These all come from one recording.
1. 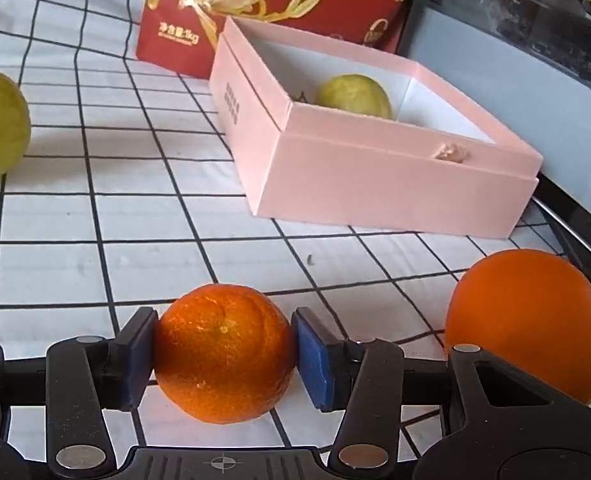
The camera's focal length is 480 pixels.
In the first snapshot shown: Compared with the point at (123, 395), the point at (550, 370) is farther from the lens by 5.9 cm.
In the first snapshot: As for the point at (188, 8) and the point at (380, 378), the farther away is the point at (188, 8).
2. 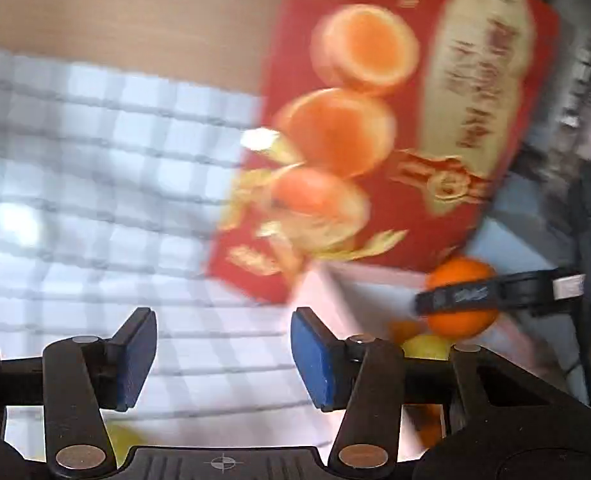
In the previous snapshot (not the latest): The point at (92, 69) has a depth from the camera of 37.3 cm.
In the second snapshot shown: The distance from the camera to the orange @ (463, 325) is 34.5 cm.
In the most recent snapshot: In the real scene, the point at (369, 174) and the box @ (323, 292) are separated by 10.5 cm, point to point.
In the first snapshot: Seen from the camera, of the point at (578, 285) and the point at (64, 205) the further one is the point at (64, 205).
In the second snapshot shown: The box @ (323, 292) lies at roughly 36.6 cm from the camera.
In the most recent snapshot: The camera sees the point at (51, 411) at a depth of 6.9 cm.
